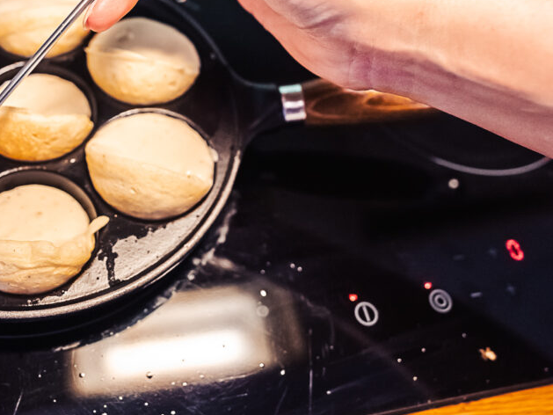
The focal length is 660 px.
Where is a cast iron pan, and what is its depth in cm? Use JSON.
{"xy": [122, 239], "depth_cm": 30.2}
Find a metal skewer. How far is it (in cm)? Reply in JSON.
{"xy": [50, 42], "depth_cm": 29.6}
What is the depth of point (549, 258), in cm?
33.0
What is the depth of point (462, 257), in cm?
32.6
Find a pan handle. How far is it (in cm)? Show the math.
Pixel: (343, 105)
Opposite edges: (281, 99), (431, 110)
Size in pixels = √((431 - 281)² + (110 - 99)²) = 150 px
True size ≈ 7.8 cm
Depth = focal length × true size / size in pixels = 660 × 7.8 / 150 = 34.3 cm
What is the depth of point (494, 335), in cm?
30.6
